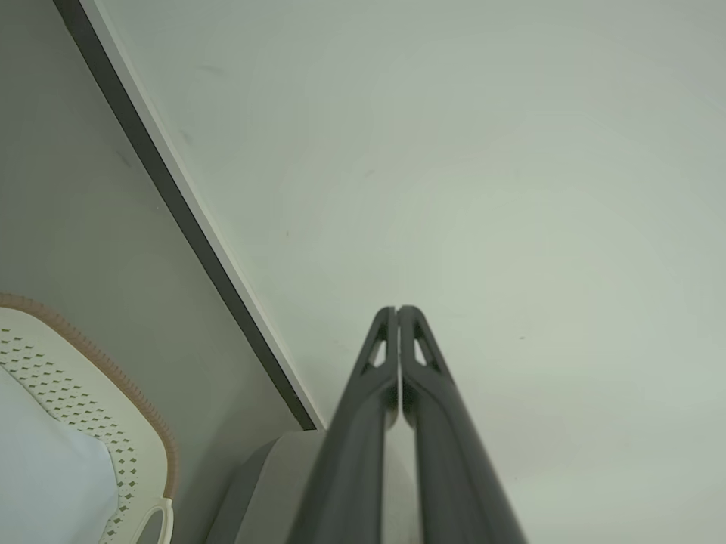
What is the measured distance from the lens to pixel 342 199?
652 millimetres

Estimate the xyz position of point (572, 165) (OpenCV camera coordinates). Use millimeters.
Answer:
(331, -168, 563)

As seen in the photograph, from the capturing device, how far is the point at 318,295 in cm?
77.0

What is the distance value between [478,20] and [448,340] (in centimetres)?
56.6

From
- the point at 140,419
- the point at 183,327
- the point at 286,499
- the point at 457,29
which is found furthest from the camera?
the point at 183,327

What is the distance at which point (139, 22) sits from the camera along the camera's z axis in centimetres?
55.6

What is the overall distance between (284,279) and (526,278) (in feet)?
1.558

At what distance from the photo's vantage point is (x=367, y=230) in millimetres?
676

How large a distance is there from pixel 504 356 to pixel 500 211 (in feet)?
1.119

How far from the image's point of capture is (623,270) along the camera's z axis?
636 millimetres

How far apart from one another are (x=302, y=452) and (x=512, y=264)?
51.8 centimetres

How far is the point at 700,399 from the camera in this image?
2.478 ft

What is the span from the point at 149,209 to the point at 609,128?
0.761 meters

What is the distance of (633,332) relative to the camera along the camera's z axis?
699 millimetres

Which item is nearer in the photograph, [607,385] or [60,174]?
[60,174]

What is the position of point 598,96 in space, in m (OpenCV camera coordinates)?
(0.339, -0.254, 0.508)

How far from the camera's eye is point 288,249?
72.5cm

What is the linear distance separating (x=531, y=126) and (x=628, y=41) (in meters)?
0.156

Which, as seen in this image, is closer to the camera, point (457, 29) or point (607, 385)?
point (457, 29)

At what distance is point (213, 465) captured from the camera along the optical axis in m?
0.696

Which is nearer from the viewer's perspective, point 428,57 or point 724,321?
point 428,57

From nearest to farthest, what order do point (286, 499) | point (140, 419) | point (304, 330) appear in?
point (140, 419)
point (286, 499)
point (304, 330)

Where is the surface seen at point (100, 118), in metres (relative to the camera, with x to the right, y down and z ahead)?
(-0.414, -0.243, 0.608)
